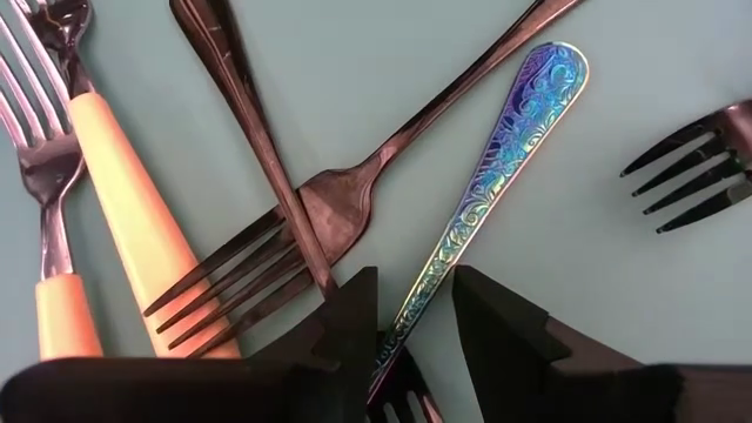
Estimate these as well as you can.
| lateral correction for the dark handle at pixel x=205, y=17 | 7.0 cm left |
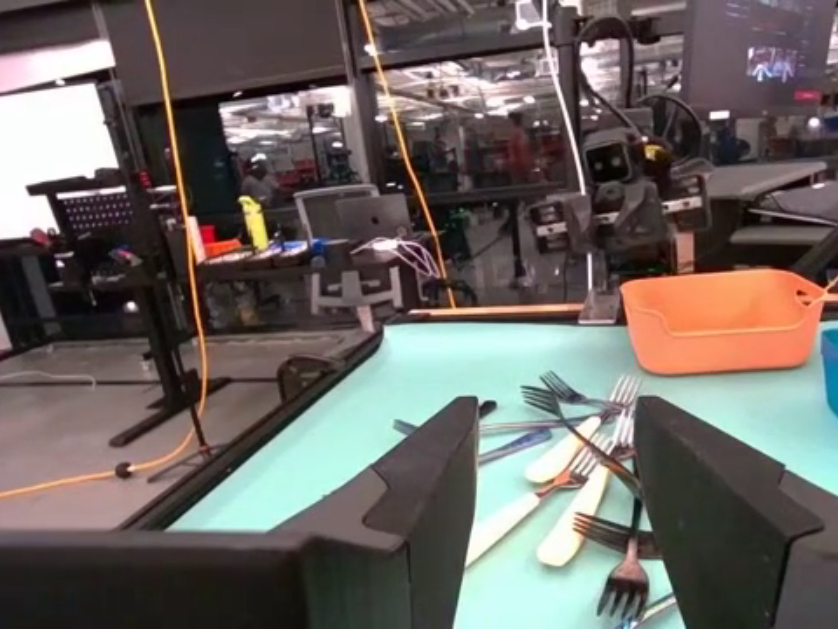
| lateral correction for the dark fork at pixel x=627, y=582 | 6.2 cm right |
